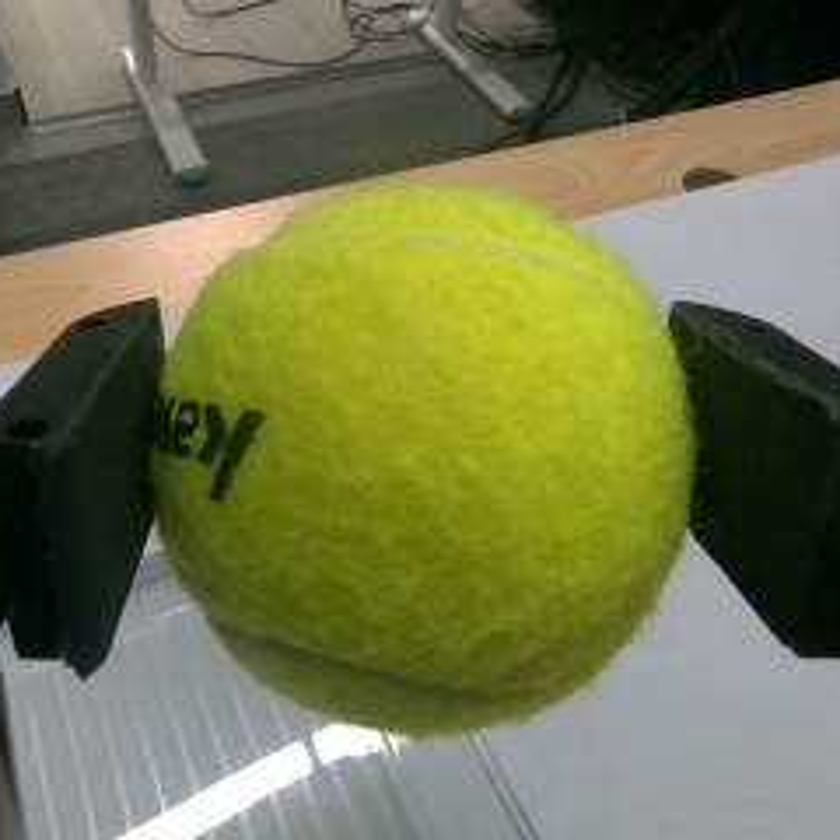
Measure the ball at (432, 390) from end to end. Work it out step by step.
Physical span: about 6.9 cm
Endpoints: (390, 730), (458, 188)
Span in pixels = sqrt((458 - 390)^2 + (730 - 188)^2) = 546 px
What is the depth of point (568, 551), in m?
0.081
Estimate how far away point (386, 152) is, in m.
1.709
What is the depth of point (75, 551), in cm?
8.0
